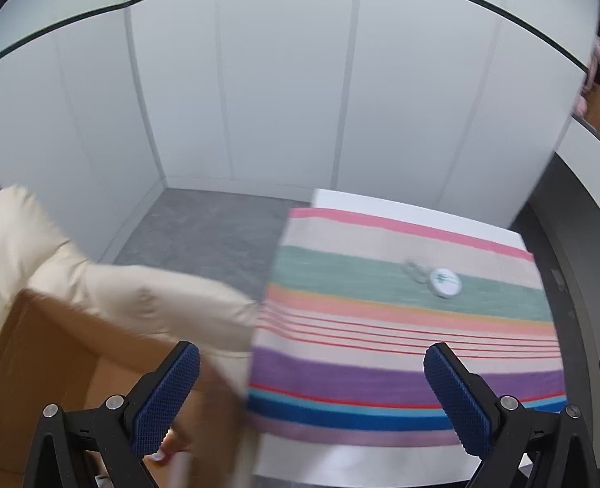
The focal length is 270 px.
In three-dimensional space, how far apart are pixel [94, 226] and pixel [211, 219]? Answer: approx. 54.2 cm
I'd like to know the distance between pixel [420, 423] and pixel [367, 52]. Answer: approx. 98.4 cm
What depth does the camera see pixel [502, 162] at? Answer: approx. 84.5 cm
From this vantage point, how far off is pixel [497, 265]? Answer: approx. 46.4 cm
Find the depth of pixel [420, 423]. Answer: approx. 27.8 cm
